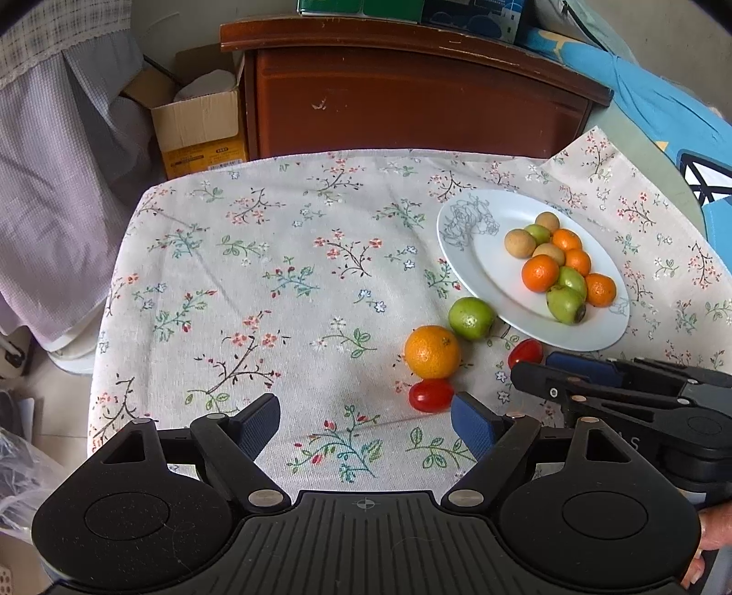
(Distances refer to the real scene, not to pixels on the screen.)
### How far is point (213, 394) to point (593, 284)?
30.7 centimeters

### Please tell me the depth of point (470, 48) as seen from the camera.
25.9 centimeters

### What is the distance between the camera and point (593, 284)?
25.2 centimeters

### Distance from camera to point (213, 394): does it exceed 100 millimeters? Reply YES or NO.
YES

